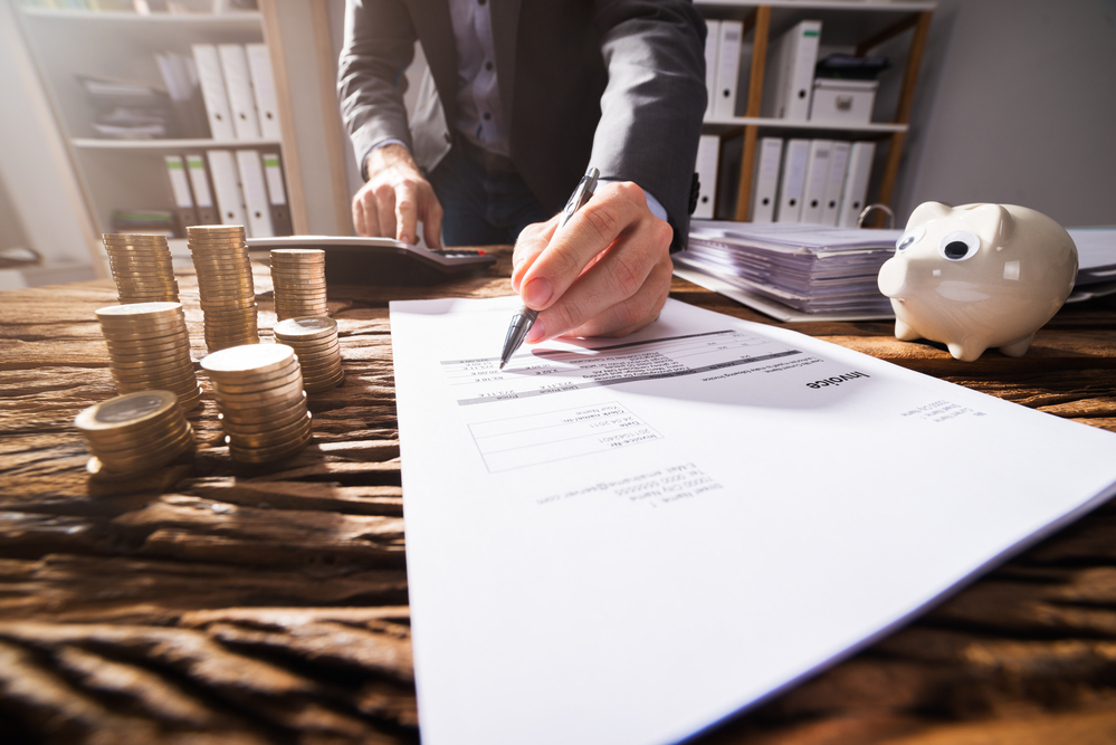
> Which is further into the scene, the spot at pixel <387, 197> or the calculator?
It's the spot at pixel <387, 197>.
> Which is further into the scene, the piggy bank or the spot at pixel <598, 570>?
It's the piggy bank.
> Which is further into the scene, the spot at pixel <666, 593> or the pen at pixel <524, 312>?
It's the pen at pixel <524, 312>.
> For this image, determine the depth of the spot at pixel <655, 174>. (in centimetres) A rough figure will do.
Roughly 40 cm from the viewpoint.
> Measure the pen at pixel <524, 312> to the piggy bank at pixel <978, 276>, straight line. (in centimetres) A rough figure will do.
Somewhere around 23 cm.
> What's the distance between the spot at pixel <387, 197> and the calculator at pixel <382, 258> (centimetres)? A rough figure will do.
Roughly 19 cm in a straight line.
